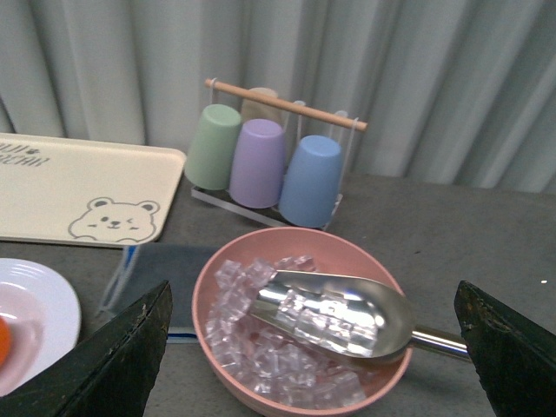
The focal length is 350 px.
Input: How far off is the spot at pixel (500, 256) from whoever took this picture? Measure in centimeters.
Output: 56 centimeters.
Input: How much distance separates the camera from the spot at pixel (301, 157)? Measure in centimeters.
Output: 43 centimeters.
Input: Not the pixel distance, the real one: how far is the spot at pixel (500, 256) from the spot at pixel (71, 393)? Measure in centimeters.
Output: 64 centimeters.
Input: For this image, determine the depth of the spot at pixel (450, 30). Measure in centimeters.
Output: 56 centimeters.
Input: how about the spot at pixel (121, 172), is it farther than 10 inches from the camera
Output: Yes.
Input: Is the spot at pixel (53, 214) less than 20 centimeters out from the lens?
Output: No.
